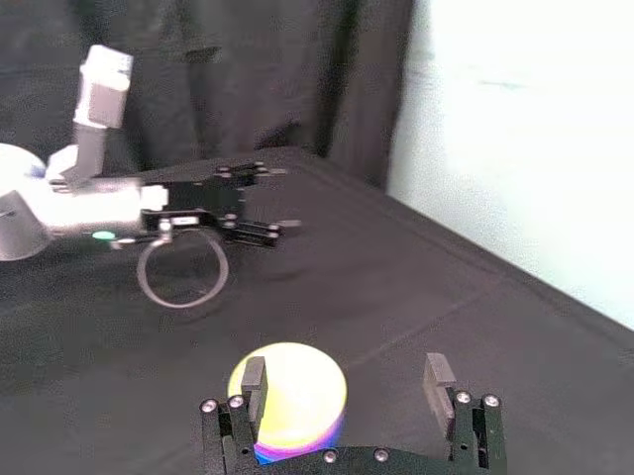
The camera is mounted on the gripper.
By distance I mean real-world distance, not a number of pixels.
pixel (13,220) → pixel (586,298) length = 32.9 inches
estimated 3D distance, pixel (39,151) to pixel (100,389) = 22.0 inches
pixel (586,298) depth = 27.4 inches
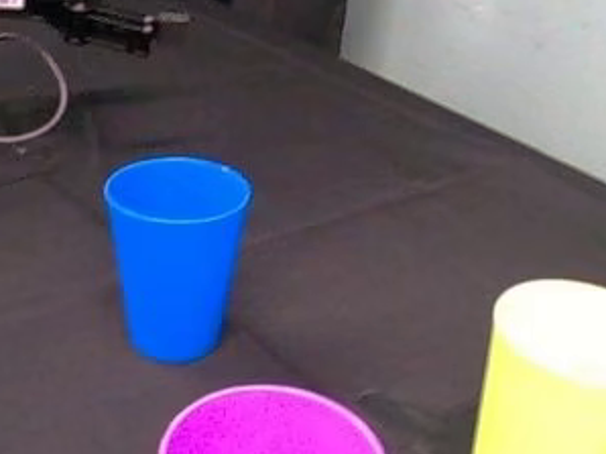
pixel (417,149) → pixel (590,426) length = 14.9 inches
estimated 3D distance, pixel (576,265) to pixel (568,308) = 7.9 inches
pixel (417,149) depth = 24.9 inches
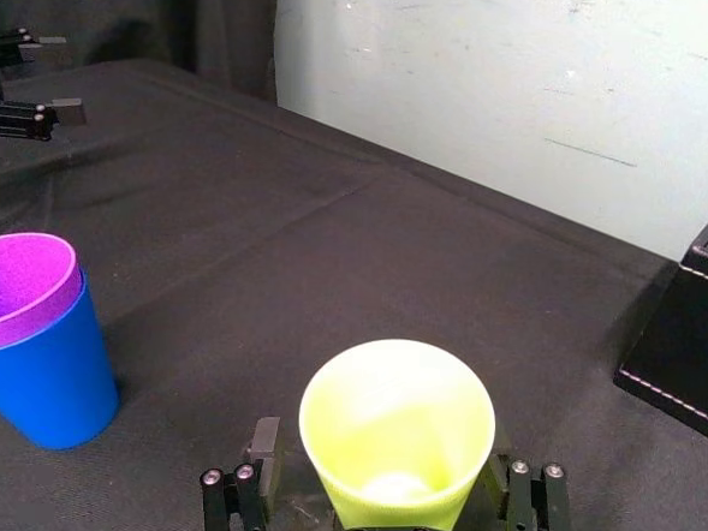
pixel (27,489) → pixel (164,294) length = 5.5 inches
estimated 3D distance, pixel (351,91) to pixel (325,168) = 18.3 inches
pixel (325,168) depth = 18.7 inches
